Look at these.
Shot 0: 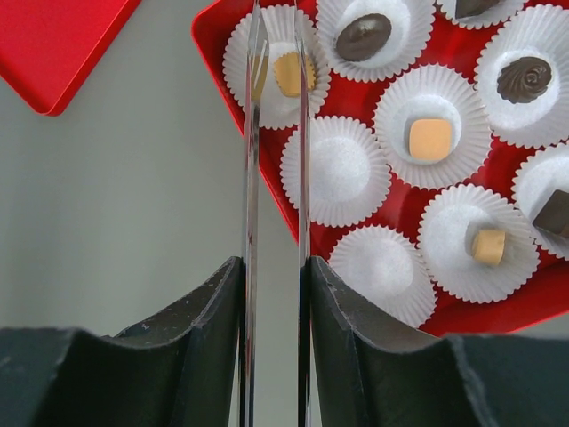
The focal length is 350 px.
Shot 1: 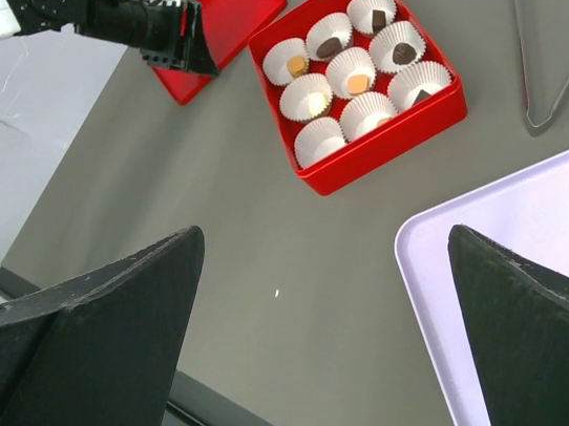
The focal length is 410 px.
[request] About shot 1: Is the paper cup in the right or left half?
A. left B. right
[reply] B
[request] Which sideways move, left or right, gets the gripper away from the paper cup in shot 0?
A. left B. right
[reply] A
